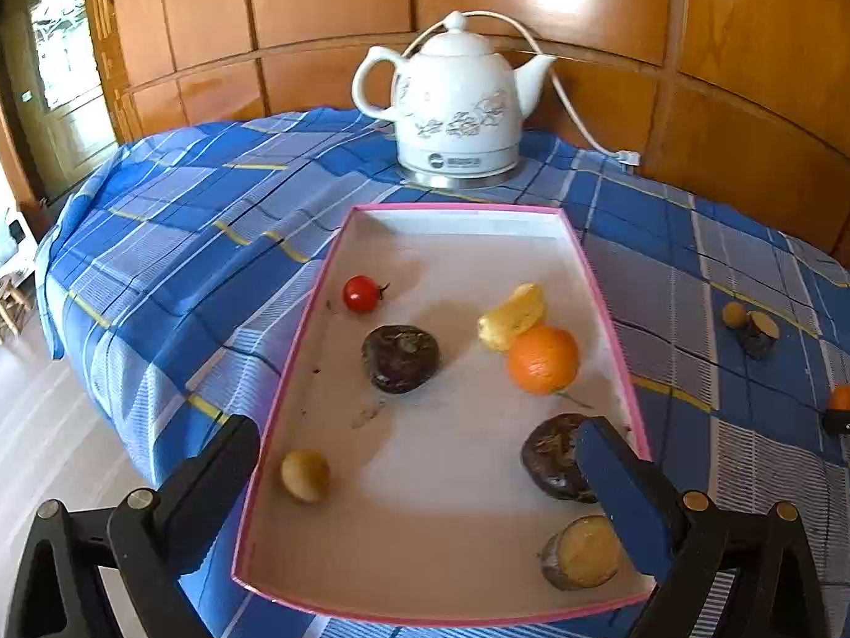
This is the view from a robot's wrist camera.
Could a parallel gripper set to 60 millimeters close around the cherry tomato?
Options: Yes | No
Yes
Pick the nearer of the pink-rimmed white tray and the small tan fruit.
Options: the pink-rimmed white tray | the small tan fruit
the small tan fruit
Camera distance of the cherry tomato?
Options: 253 millimeters | 93 millimeters | 153 millimeters
253 millimeters
Checking: how far is the white kettle from my camera right now?
Options: 709 millimeters | 340 millimeters
340 millimeters
